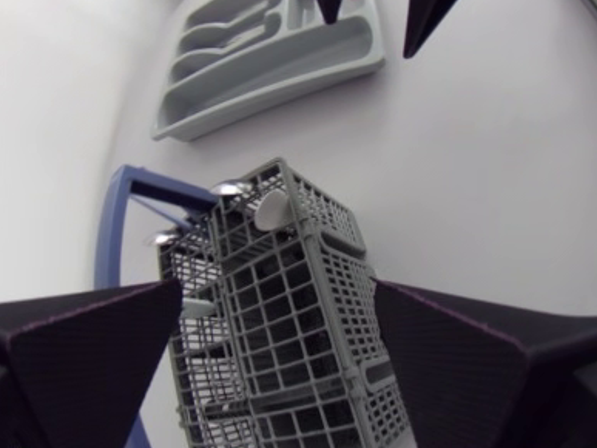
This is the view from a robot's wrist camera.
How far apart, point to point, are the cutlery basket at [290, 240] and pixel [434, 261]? Looks like 5.3 inches.
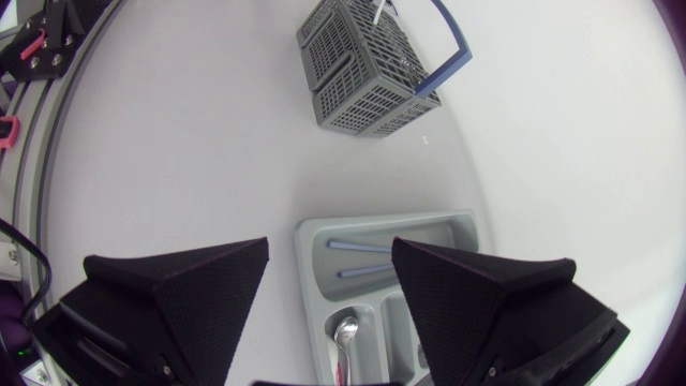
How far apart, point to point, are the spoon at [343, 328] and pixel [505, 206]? Looks like 24.3 inches.
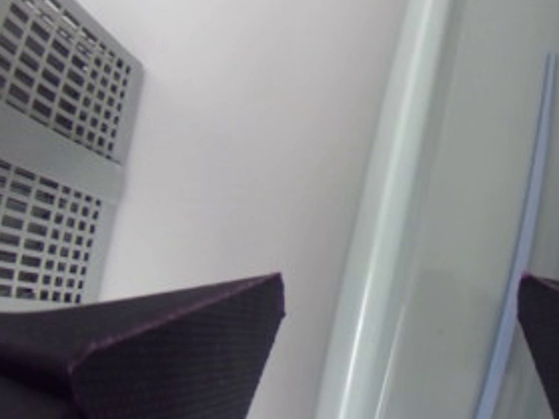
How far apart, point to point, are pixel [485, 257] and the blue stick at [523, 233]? Looks like 0.7 inches.
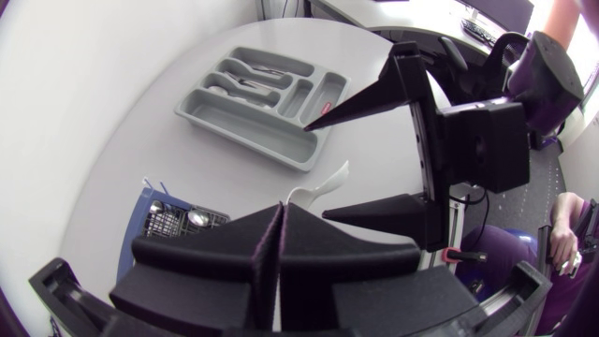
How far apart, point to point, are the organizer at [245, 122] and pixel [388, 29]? Looks like 29.6 inches.
